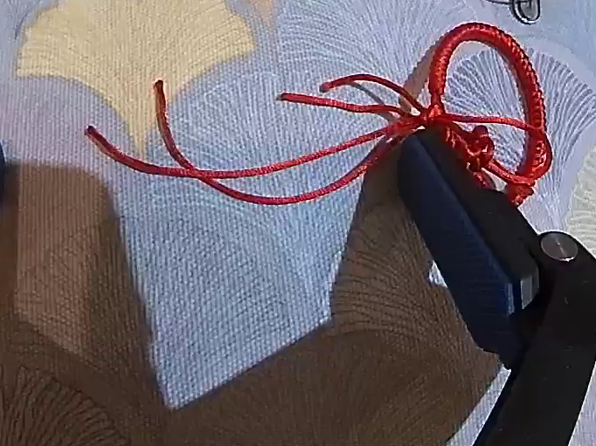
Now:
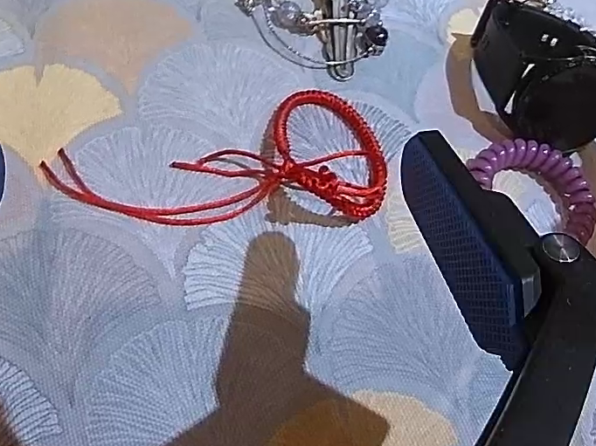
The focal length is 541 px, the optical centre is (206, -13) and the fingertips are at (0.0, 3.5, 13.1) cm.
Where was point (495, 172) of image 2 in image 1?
out of view
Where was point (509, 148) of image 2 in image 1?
out of view
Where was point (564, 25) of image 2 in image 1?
out of view
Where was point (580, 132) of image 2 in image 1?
out of view
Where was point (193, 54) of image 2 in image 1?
out of view
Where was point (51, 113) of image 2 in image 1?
[159, 44]
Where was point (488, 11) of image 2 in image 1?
out of view
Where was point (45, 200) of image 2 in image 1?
[144, 178]
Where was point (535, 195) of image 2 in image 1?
out of view
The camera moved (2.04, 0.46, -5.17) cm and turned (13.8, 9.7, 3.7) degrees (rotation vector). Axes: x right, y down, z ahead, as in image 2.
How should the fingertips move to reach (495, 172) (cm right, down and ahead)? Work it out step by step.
In image 1: out of view, so can't triangulate
Depth ≈ 16.4 cm
Right of the camera ≈ 10.3 cm
Down from the camera ≈ 6.6 cm
Offset = (right, down, depth) - fingertips = (10.3, 6.6, 16.4) - (0.0, 3.5, 13.1) = (10.3, 3.1, 3.3) cm
If I closed now, would that point be between the fingertips? no
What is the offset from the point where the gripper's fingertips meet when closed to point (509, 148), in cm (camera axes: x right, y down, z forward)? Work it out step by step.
In image 1: out of view, so can't triangulate
Depth ≈ 16.7 cm
Right of the camera ≈ 11.0 cm
Down from the camera ≈ 5.8 cm
Offset = (right, down, depth) - fingertips = (11.0, 5.8, 16.7) - (0.0, 3.5, 13.1) = (11.0, 2.3, 3.6) cm
If I closed now, would that point be between the fingertips? no
